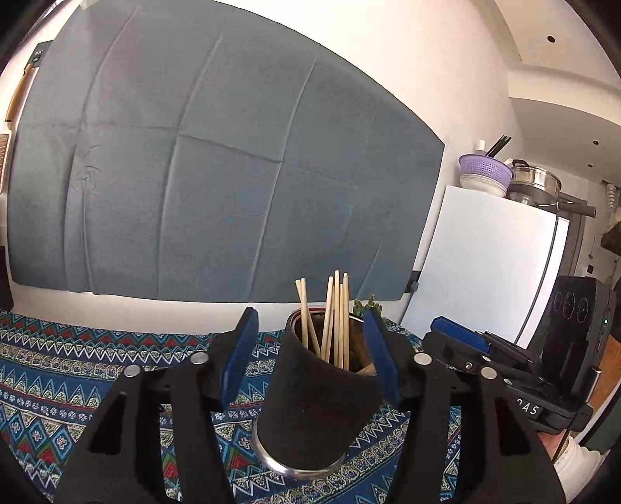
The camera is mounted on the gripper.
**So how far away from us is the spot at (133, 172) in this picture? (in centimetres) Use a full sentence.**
The z-distance from the camera to the spot at (133, 172) is 30.0 centimeters.

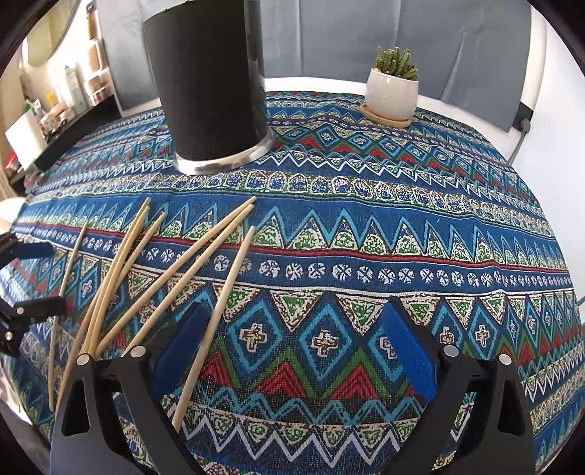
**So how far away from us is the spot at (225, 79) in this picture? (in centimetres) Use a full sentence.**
The z-distance from the camera to the spot at (225, 79) is 13.7 centimeters.

